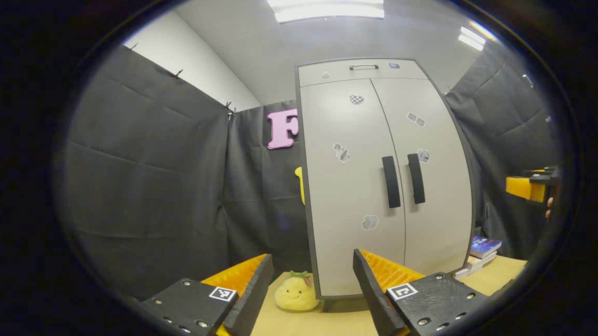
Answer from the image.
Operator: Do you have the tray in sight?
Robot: no
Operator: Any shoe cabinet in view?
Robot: yes
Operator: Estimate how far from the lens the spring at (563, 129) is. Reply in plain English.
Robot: I'd need a view that shows the spring, and this one doesn't.
